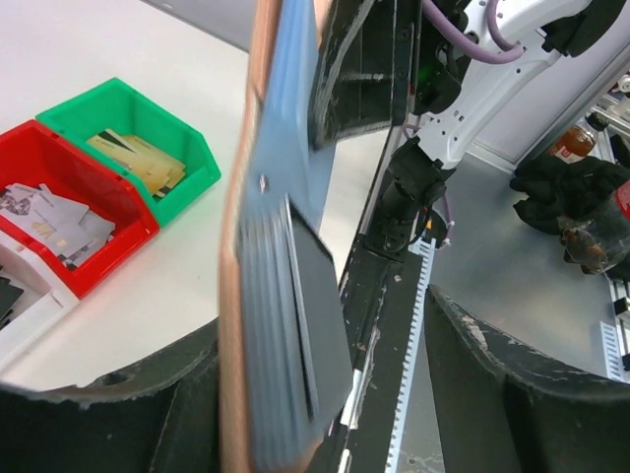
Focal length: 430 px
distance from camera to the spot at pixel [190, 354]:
89 millimetres
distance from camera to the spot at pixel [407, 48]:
206 millimetres
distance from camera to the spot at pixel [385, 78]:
203 millimetres
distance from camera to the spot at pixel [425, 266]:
665 millimetres
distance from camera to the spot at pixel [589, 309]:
724 millimetres
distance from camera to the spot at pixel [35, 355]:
451 millimetres
